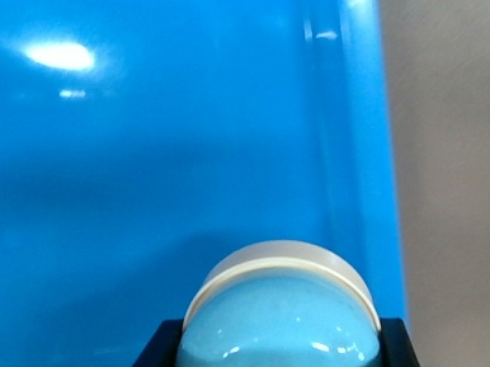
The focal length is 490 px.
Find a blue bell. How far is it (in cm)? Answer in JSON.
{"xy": [278, 356], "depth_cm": 11.9}
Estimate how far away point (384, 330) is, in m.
0.145
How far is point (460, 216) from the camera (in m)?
0.224
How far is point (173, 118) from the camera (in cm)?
20.9
